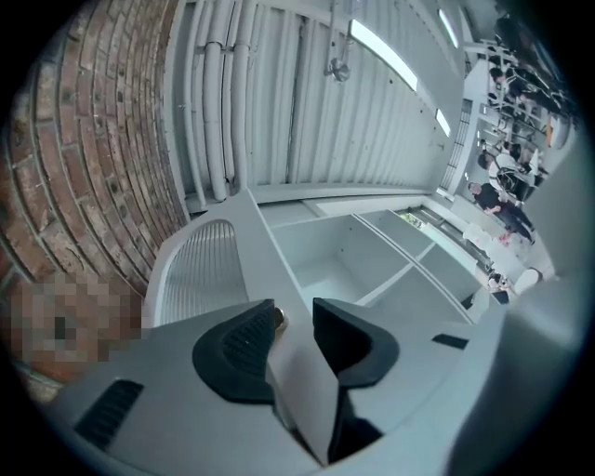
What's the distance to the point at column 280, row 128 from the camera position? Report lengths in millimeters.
About 1084 mm from the camera.
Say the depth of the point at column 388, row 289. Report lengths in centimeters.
Somewhere near 33.9 cm.
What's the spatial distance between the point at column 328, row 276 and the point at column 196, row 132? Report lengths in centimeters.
approx 132.7 cm
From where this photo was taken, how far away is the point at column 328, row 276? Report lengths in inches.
Somewhere near 23.6 in.
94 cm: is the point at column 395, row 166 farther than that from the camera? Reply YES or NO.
YES
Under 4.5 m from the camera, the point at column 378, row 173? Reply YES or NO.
YES
